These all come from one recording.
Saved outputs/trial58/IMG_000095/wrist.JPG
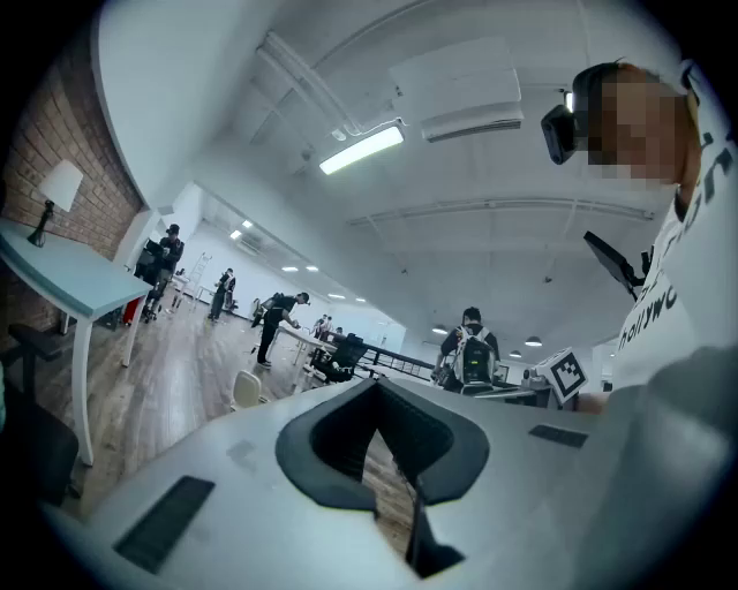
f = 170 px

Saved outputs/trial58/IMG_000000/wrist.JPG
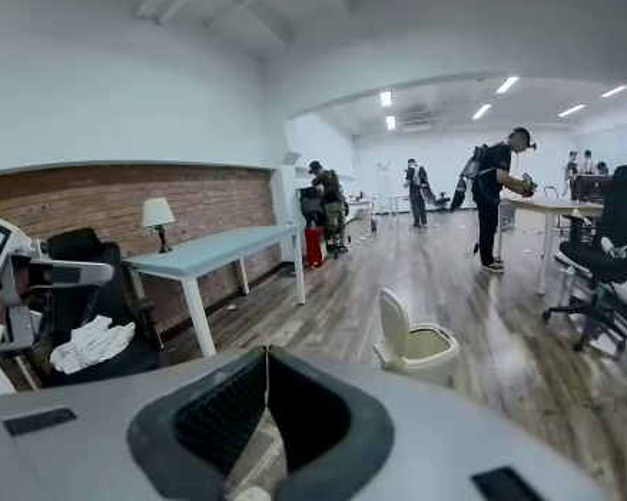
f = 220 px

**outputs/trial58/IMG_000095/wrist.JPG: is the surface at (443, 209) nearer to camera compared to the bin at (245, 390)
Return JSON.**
{"result": false}

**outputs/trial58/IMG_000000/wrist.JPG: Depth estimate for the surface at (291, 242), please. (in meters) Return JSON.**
{"result_m": 3.02}

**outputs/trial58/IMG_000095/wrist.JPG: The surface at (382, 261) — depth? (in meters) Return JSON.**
{"result_m": 5.10}

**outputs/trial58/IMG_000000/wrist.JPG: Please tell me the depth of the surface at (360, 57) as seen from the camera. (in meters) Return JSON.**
{"result_m": 2.08}

